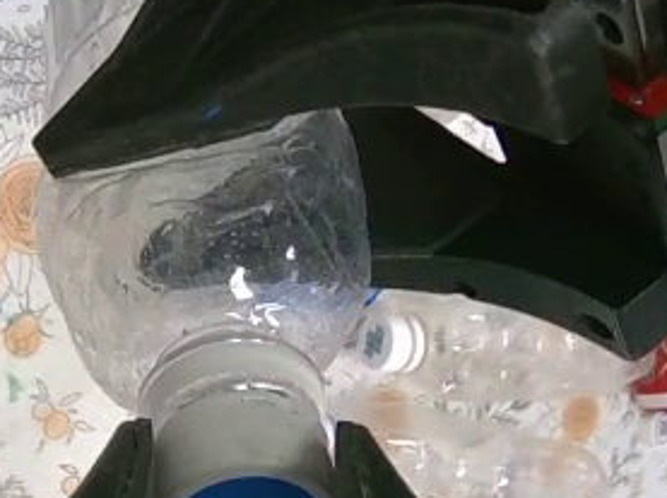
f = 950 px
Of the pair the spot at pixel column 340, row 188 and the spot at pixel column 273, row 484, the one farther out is the spot at pixel column 340, row 188.
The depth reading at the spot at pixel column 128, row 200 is 17.7cm.
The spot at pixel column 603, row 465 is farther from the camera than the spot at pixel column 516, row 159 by 46.6cm.
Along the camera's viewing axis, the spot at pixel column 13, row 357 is 40.2cm out.
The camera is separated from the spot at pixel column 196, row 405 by 14.4cm.
